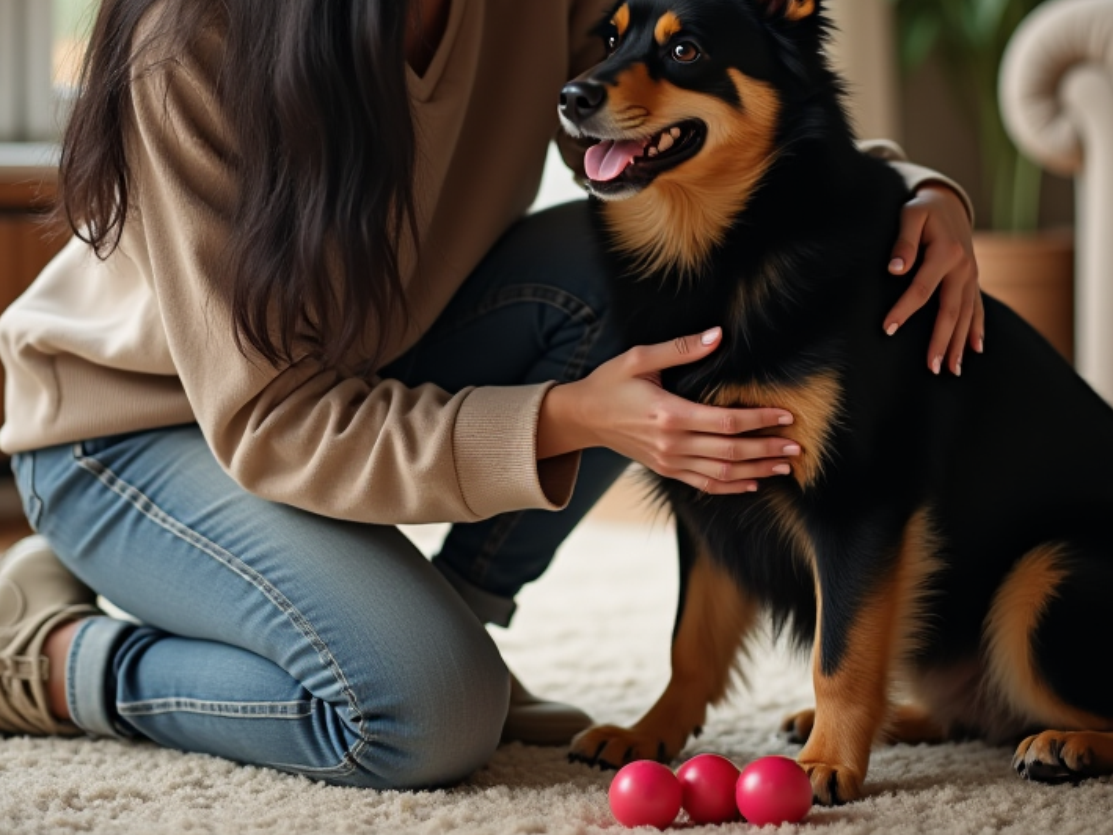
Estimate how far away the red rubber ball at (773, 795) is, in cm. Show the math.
Endpoints: (735, 792), (812, 792)
True span ≈ 6.3 cm
Span in pixels = 812 - 735 = 77 px
Focal length ≈ 1940 px
Depth = focal length · true span / span in pixels = 1940 · 6.3 / 77 = 158.7 cm
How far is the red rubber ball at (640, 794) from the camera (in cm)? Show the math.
Endpoints: (608, 794), (681, 794)
True span ≈ 6.0 cm
Span in pixels = 681 - 608 = 73 px
Depth = focal length · true span / span in pixels = 1940 · 6.0 / 73 = 159.5 cm
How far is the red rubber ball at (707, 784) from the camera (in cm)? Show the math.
Endpoints: (707, 753), (707, 823)
True span ≈ 5.9 cm
Span in pixels = 823 - 753 = 70 px
Depth = focal length · true span / span in pixels = 1940 · 5.9 / 70 = 163.5 cm
